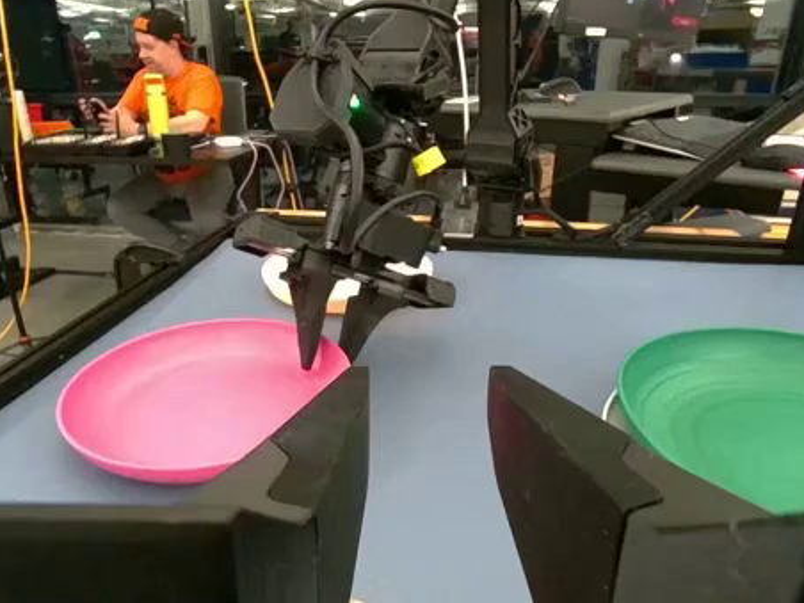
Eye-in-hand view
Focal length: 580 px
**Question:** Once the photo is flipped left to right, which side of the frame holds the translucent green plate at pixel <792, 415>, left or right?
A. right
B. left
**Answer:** B

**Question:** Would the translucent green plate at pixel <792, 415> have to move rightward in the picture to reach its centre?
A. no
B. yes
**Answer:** A

